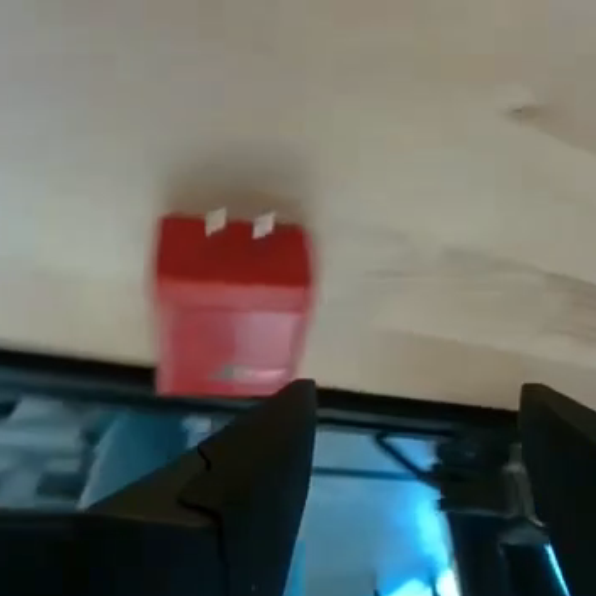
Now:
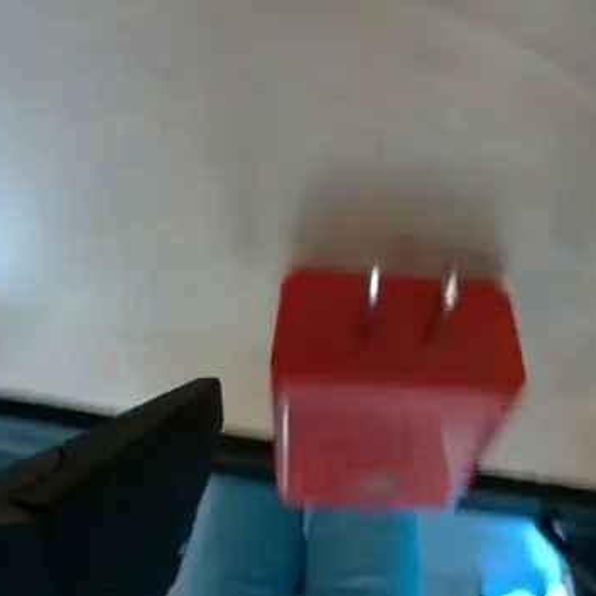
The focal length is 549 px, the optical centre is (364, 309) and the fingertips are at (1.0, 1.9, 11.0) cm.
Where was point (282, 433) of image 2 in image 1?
[163, 330]
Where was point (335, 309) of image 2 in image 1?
[193, 239]
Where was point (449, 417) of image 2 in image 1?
[272, 313]
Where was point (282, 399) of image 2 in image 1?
[164, 305]
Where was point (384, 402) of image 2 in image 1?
[229, 302]
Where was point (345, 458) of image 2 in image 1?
[205, 347]
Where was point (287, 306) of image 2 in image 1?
[159, 237]
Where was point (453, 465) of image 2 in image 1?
[282, 355]
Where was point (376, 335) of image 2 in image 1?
[221, 254]
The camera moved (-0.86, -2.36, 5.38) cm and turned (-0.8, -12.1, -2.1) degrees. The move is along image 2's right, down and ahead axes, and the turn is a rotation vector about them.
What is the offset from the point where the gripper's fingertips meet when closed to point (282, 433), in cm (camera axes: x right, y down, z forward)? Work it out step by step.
In image 1: (163, 330)
Lens distortion: small
With the camera's turn undone = (163, 330) rotated by (0.8, 12.1, 2.1) degrees = (286, 316)
Disparity in y = 316 - 433 = -117 px
Pixels from centre = 316 - 309 = 7 px
Depth = (focal length · move down - pixels from centre · move ahead) / disparity = (549 · (-2.36) - 7 · 5.38) / (-117) = (-1295.64 - 37.66) / (-117) = -1333.3 / (-117) = 11.4 cm
Right of the camera = (x - centre x) · depth / focal length = (282 - 364) · 11.4 / 549 = -1.7 cm
Down from the camera = (y - centre y) · depth / focal length = (433 - 309) · 11.4 / 549 = 2.6 cm
Offset = (right, down, depth) - fingertips = (-1.7, 2.6, 11.4) - (1.0, 1.9, 11.0) = (-2.7, 0.7, 0.4) cm
If I closed now, would that point be between the fingertips? maybe
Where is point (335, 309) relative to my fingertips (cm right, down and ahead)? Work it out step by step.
In image 1: (193, 239)
Lens distortion: small
With the camera's turn undone = (193, 239) rotated by (0.8, 12.1, 2.1) degrees = (316, 230)
Disparity in y = 230 - 309 = -79 px
Pixels from centre = 230 - 309 = -79 px
Depth = (focal length · move down - pixels from centre · move ahead) / disparity = (549 · (-2.36) - (-79) · 5.38) / (-79) = (-1295.64 - (-425.02)) / (-79) = -870.62 / (-79) = 11.0 cm
Right of the camera = (x - centre x) · depth / focal length = (335 - 364) · 11.0 / 549 = -0.6 cm
Down from the camera = (y - centre y) · depth / focal length = (309 - 309) · 11.0 / 549 = 0.0 cm
Offset = (right, down, depth) - fingertips = (-0.6, 0.0, 11.0) - (1.0, 1.9, 11.0) = (-1.6, -1.9, 0.0) cm
If I closed now, would that point be between the fingertips? maybe
